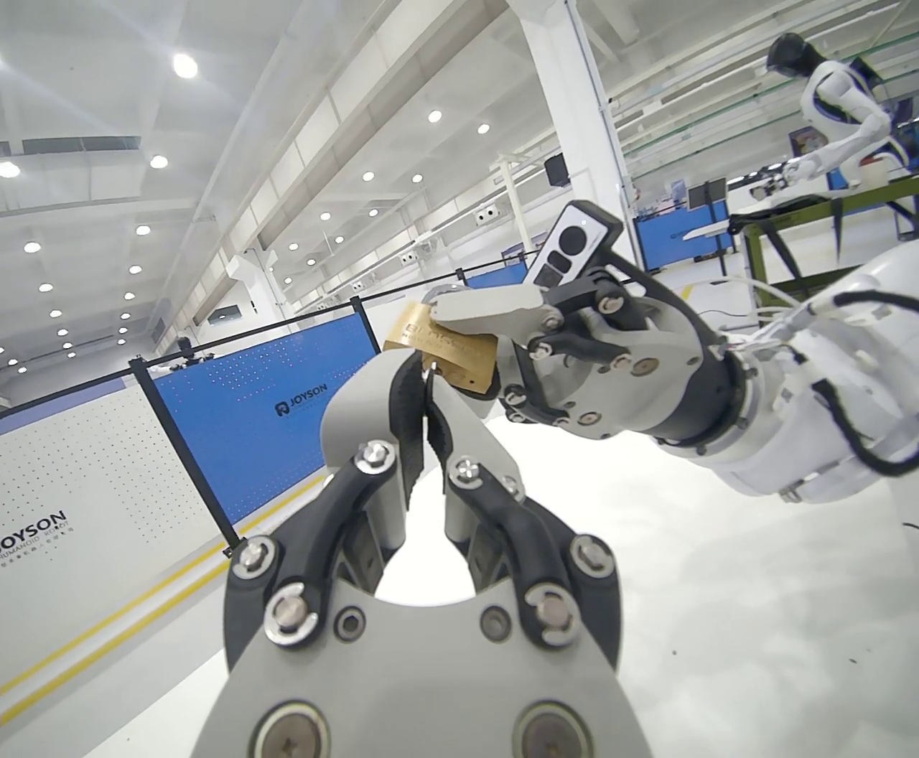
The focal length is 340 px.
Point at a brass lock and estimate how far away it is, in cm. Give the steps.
Pixel: (446, 349)
Edges: (395, 322), (493, 371)
Apparent span = sqrt((493 - 395)^2 + (371 - 322)^2) = 110 px
Physical span: about 4.6 cm
Distance from the camera = focal length * physical span / apparent span = 340 * 4.6 / 110 = 14.2 cm
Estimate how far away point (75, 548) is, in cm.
142.8
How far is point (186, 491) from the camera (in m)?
1.769
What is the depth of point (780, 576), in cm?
26.8
